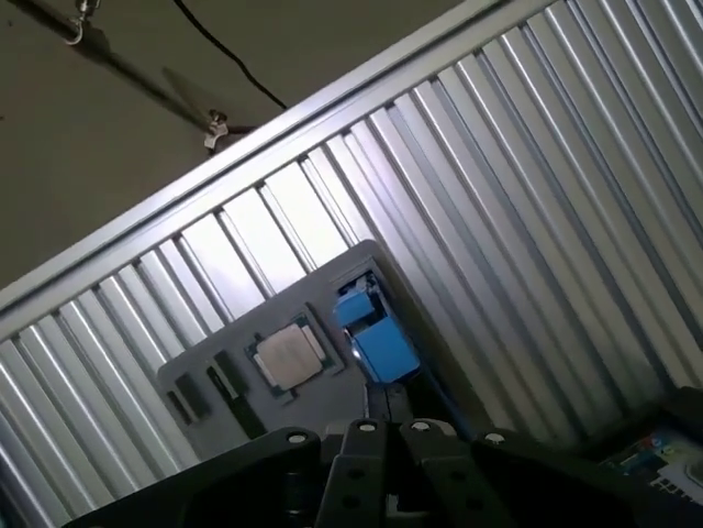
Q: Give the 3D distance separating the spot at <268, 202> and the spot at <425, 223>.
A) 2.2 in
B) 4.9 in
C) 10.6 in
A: B
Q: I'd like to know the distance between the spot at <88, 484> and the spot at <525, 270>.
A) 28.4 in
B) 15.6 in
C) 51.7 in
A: B
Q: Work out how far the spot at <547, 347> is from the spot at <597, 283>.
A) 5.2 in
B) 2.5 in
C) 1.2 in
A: B
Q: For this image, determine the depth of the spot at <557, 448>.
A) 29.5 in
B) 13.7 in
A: B
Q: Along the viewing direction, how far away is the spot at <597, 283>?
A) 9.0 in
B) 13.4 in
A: B
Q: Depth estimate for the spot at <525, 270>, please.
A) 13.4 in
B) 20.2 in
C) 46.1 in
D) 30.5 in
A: A
